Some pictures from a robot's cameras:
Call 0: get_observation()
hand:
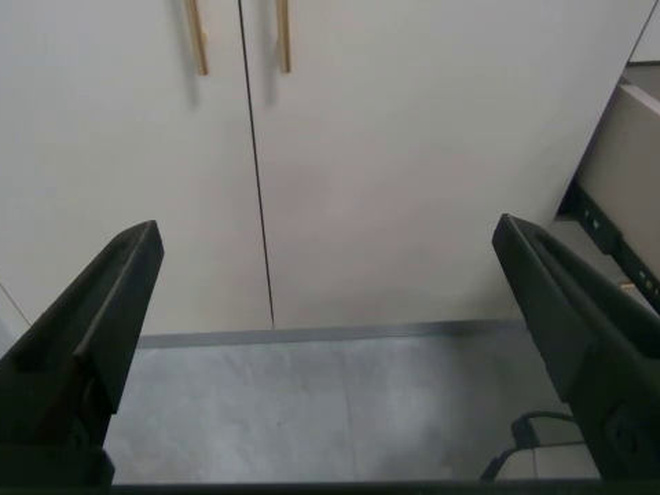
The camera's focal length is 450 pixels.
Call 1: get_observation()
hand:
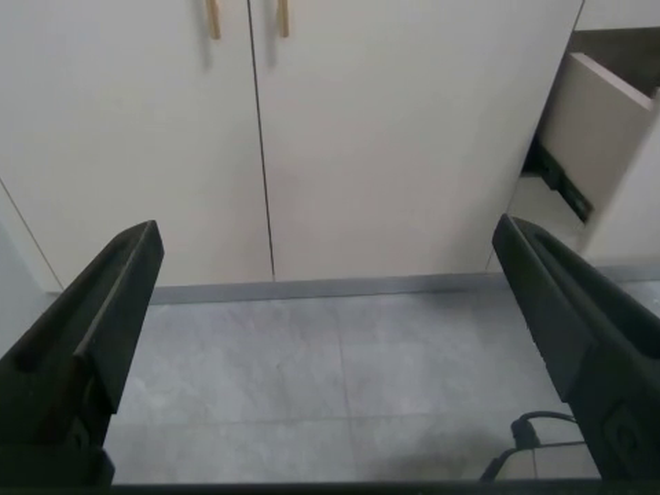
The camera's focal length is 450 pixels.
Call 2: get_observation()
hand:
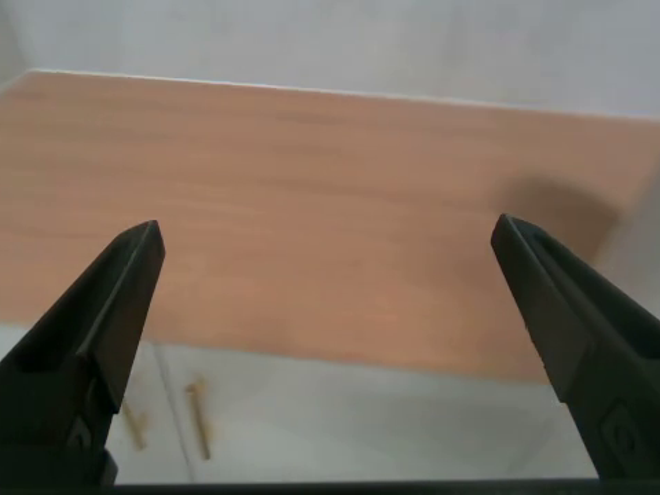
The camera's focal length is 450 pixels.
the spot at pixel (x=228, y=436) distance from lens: 52.2 centimetres
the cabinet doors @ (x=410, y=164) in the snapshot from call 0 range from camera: 57.0 centimetres
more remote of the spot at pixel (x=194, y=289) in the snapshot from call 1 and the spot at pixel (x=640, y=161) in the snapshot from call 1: the spot at pixel (x=194, y=289) in the snapshot from call 1
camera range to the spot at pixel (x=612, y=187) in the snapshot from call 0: 57.4 centimetres
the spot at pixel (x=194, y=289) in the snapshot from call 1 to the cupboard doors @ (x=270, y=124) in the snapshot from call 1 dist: 45.8 centimetres
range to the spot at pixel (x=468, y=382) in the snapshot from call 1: 87.7 centimetres
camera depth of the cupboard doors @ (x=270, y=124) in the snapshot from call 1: 64.4 centimetres
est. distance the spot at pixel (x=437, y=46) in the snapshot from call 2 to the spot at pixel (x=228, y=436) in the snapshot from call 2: 70.9 centimetres
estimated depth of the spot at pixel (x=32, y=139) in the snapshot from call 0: 47.8 centimetres
